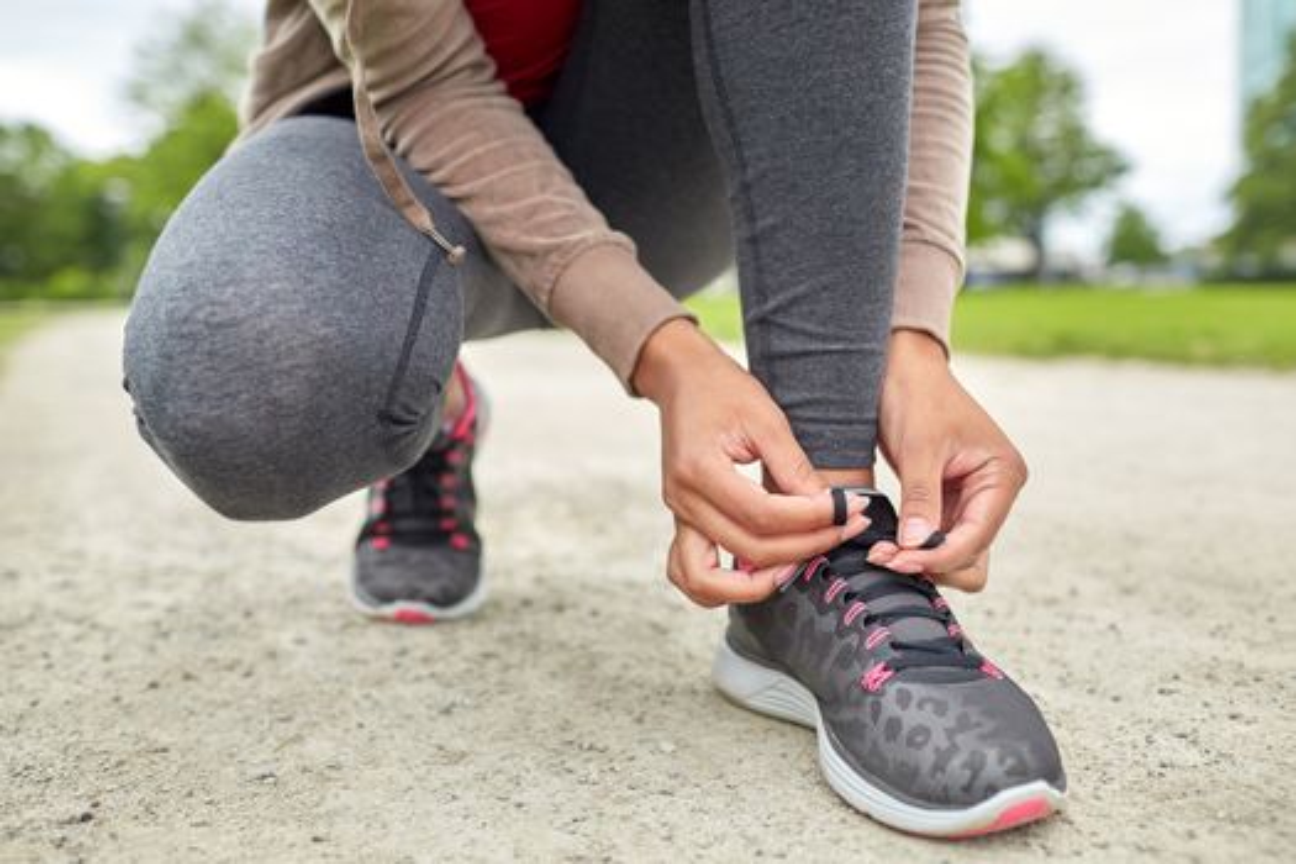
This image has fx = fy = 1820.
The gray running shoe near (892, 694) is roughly 10.2 centimetres across.
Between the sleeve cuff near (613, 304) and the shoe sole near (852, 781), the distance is 27.3 centimetres.
